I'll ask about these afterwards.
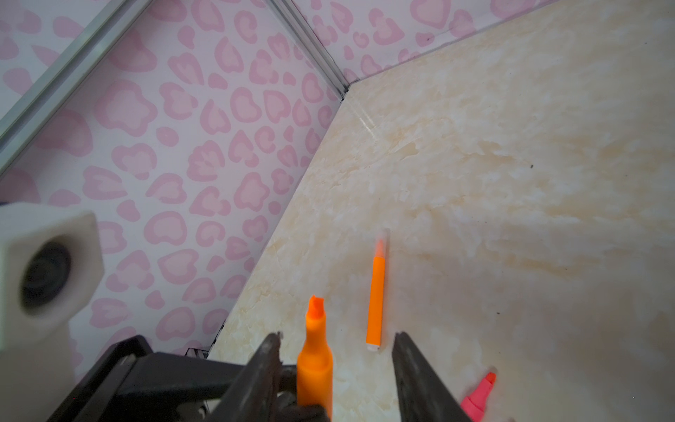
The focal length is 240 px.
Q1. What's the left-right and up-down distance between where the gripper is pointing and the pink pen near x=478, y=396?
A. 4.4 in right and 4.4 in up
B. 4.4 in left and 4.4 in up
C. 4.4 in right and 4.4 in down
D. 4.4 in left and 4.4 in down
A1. C

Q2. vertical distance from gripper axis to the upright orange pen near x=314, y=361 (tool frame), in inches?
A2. 0.1 in down.

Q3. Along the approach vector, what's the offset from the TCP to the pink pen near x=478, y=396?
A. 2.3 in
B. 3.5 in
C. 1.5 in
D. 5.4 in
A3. C

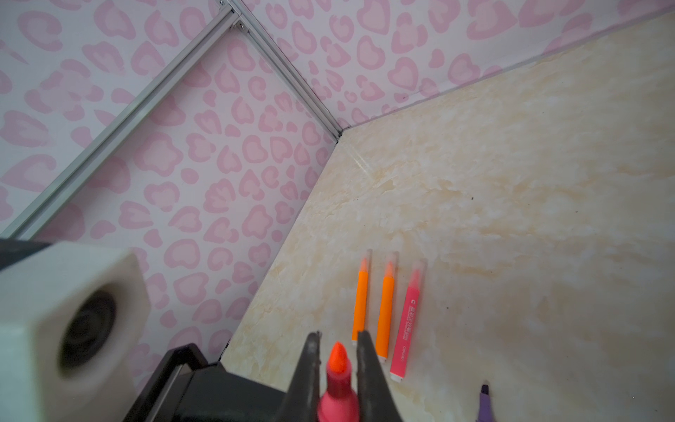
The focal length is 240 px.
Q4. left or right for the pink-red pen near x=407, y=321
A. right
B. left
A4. A

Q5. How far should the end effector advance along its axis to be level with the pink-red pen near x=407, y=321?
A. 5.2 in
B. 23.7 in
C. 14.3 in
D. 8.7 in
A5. A

